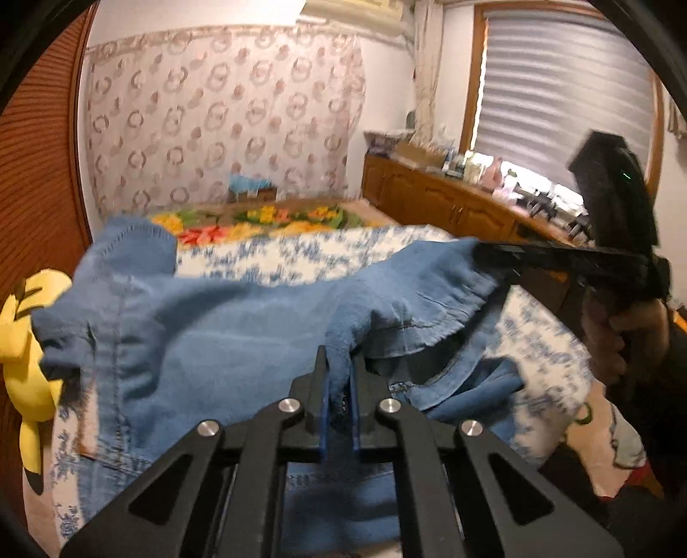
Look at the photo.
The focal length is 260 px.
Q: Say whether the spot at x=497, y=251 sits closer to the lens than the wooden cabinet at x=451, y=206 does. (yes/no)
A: yes
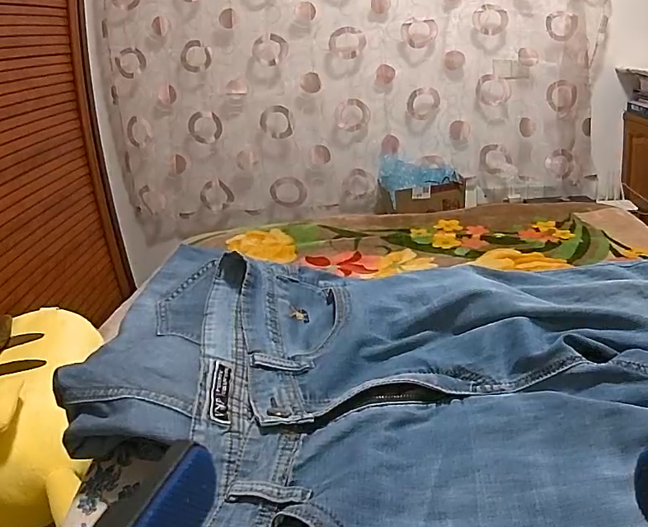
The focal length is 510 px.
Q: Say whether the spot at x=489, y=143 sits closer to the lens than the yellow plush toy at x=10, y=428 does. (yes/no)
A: no
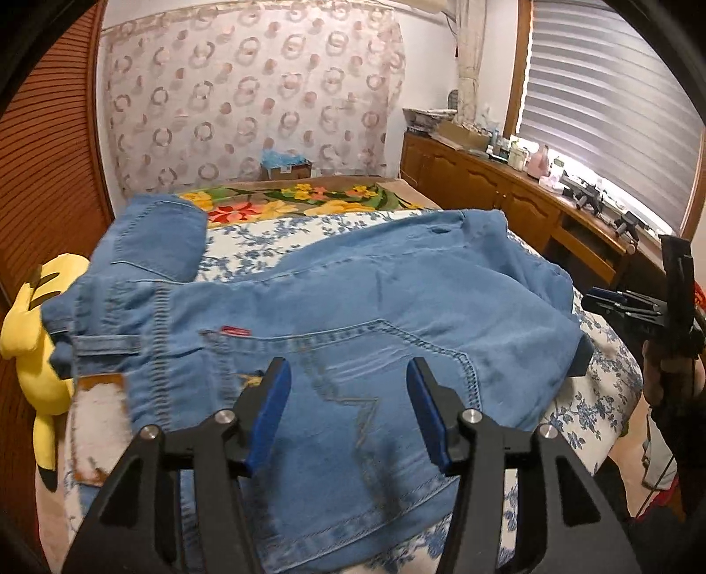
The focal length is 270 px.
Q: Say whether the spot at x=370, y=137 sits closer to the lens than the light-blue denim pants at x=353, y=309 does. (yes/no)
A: no
